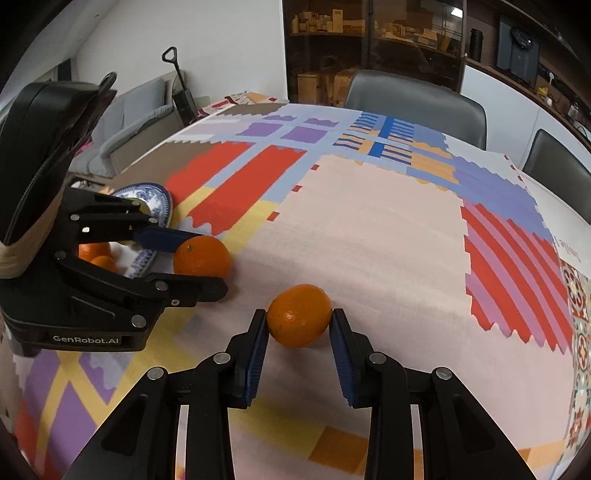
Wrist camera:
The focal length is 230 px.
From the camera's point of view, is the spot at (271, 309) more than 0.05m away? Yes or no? Yes
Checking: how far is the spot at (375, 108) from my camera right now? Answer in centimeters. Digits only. 44.5
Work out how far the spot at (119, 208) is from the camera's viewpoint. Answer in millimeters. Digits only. 129
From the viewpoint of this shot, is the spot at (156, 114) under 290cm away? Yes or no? Yes
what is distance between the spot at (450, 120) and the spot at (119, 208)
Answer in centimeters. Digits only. 62.3
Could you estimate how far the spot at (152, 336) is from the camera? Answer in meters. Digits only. 0.138
